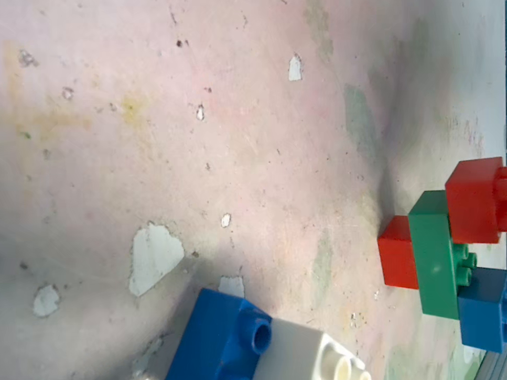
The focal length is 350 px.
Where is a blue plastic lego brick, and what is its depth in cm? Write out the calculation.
Location: (228, 332)
Edges: (181, 338), (255, 368)
Apparent size = sqrt((255 - 181)**2 + (368 - 338)**2) = 80 px
Actual size ~ 2.4 cm
Distance = focal length * actual size / apparent size = 350 * 2.4 / 80 = 10.5 cm
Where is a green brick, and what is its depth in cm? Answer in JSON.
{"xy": [445, 261], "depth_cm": 18.5}
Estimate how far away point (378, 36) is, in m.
0.200
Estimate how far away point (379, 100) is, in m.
0.202
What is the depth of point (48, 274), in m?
0.083
